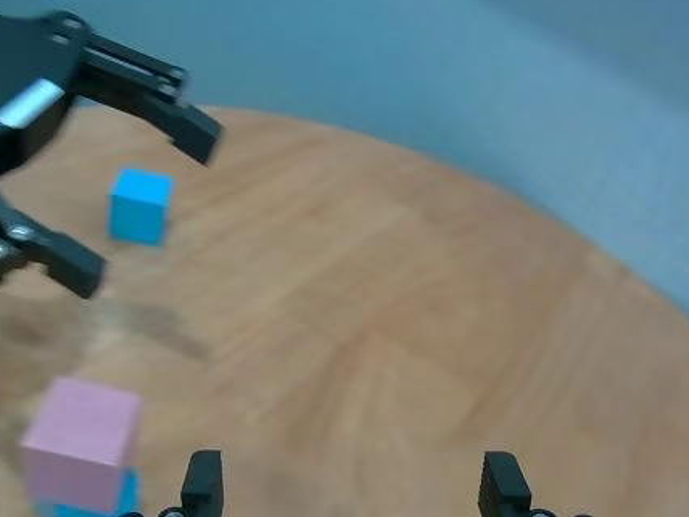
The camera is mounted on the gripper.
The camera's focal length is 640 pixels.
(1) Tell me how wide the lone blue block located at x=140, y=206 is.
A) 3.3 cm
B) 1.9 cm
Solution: A)
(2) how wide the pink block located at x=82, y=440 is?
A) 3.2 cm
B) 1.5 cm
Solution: A)
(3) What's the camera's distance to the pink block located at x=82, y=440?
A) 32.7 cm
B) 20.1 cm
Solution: B)
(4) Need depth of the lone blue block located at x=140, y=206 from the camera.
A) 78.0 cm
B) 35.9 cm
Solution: B)
